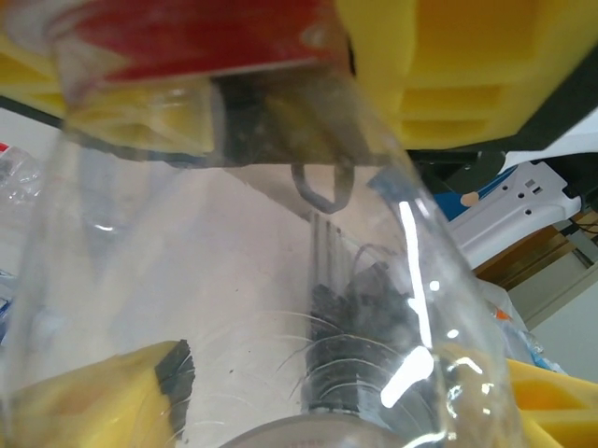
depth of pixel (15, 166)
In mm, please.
The camera is 316 millimetres from pixel (15, 166).
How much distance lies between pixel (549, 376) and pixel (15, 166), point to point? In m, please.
Around 0.392 metres, point to point.
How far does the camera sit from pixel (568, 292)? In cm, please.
145.1 centimetres or so.
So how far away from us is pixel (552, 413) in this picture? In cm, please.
Around 5.8 centimetres.
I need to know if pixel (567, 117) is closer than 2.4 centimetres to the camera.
No.
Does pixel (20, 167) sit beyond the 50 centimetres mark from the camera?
No.
